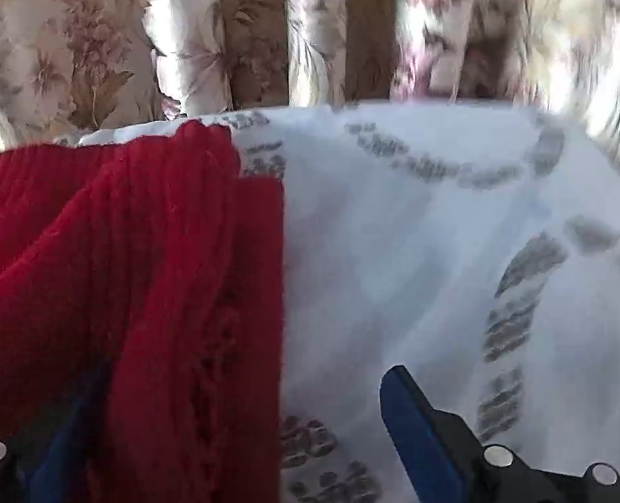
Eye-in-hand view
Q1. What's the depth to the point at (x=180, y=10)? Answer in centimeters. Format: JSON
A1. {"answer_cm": 26.2}

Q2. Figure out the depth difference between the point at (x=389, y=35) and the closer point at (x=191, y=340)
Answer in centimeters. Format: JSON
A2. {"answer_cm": 24.3}

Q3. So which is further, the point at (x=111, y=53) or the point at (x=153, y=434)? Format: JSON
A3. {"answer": "point at (x=111, y=53)"}

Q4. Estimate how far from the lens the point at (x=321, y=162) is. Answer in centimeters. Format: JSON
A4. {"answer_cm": 20.5}

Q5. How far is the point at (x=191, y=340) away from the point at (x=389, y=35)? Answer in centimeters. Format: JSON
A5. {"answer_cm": 35.3}

